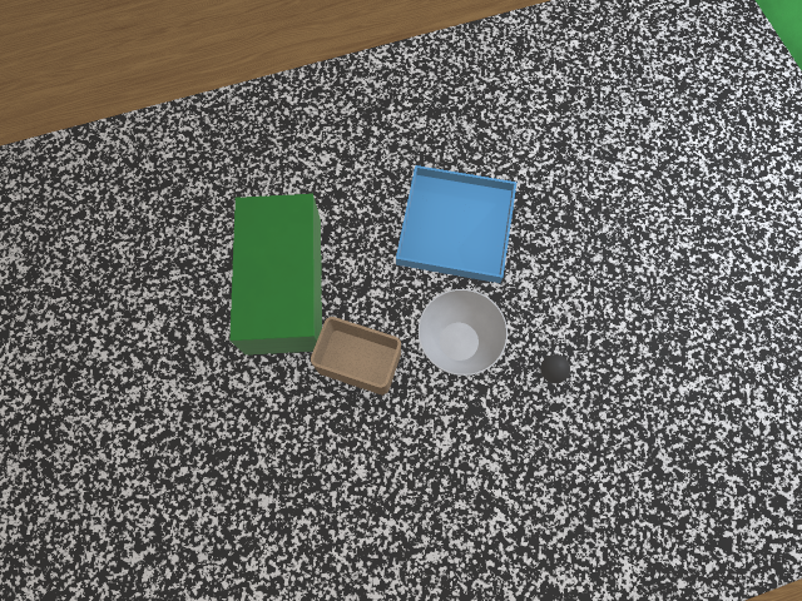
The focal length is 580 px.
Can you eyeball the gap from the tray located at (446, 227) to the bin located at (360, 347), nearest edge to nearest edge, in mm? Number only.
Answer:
120
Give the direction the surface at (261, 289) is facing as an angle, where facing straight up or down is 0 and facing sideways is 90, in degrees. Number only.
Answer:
0
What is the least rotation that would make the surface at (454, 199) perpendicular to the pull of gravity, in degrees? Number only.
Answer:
0
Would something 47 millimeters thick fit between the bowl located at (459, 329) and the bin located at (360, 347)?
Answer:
No
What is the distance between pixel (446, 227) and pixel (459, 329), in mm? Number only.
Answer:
162
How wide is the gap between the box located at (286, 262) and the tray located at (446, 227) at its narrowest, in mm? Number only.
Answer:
111
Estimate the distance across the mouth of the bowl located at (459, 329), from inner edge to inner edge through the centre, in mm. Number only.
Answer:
116
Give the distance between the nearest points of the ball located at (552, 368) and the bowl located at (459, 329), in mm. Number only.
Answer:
63
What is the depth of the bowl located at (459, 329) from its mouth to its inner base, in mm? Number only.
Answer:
55
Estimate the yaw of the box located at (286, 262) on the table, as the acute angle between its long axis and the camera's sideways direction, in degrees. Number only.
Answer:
87
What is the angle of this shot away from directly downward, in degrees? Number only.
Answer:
18
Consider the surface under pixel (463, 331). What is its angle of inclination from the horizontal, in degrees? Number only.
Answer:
1
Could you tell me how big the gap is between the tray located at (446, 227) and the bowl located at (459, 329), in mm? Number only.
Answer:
46
